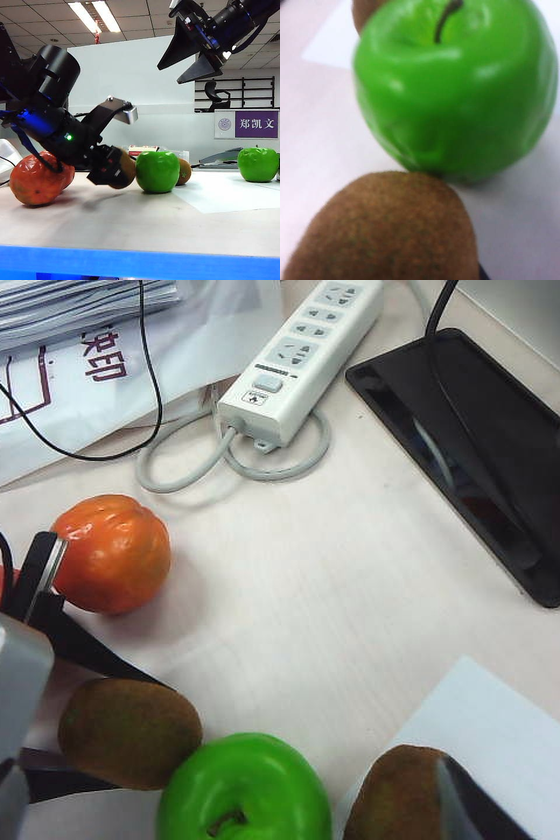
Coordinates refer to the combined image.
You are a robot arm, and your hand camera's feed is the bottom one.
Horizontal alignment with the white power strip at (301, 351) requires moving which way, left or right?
right
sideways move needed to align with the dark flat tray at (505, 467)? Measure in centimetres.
16 centimetres to the right
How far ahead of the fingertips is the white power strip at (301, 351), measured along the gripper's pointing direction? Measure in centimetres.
39 centimetres
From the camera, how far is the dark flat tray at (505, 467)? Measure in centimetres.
38 centimetres
